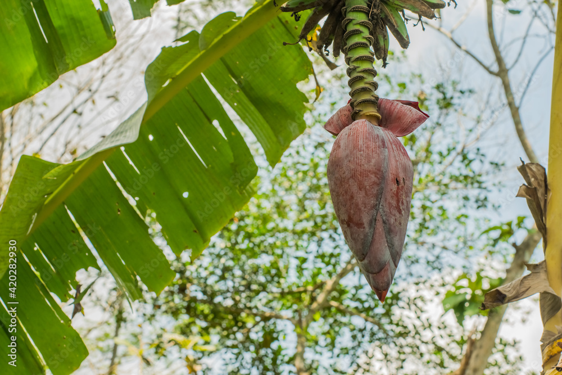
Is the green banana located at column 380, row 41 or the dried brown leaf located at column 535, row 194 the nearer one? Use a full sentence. Comparing the green banana located at column 380, row 41 and the dried brown leaf located at column 535, row 194, the smaller distance from the camera belongs to the green banana.
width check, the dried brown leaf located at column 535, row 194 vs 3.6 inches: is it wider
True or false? false
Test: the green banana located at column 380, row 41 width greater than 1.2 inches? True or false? false
